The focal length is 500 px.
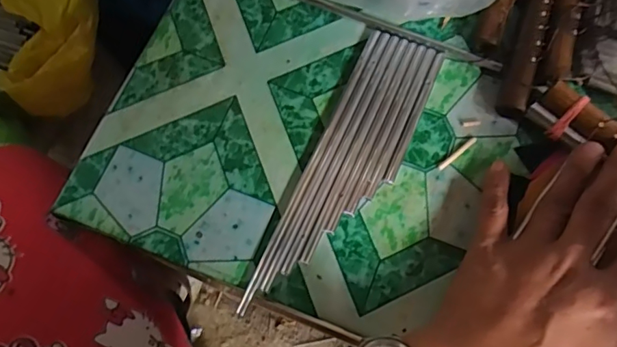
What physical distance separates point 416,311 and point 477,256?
0.154 ft

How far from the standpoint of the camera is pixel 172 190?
312 millimetres

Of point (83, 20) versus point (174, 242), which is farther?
point (83, 20)

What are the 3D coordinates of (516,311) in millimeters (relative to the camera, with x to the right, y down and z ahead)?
(104, 69, 252)

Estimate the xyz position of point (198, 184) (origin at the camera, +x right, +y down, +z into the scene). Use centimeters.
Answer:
(-6.8, 0.7, 31.3)

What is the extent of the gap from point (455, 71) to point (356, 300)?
0.165 m

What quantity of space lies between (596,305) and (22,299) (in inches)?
12.27

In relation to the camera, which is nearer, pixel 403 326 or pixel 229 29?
pixel 403 326

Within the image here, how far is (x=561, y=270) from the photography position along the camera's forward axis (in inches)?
10.16

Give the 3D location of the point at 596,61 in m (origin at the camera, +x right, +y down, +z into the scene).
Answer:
(0.187, -0.072, 0.327)

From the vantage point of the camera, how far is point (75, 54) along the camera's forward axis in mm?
474

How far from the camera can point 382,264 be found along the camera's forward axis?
29.9 centimetres

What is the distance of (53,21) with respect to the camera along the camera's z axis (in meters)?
0.476

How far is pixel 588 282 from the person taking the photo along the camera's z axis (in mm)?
253

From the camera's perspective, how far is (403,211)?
30.9 centimetres

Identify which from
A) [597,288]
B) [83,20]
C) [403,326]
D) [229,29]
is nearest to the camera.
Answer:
[597,288]

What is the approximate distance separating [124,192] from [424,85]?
0.667ft

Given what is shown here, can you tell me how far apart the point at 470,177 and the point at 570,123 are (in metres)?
0.068

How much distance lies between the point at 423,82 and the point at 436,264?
11.8 cm

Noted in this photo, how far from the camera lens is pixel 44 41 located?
483 mm

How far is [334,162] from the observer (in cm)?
31.3

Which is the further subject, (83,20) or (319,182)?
(83,20)

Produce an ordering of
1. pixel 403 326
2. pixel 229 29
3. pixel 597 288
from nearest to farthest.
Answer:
pixel 597 288 < pixel 403 326 < pixel 229 29
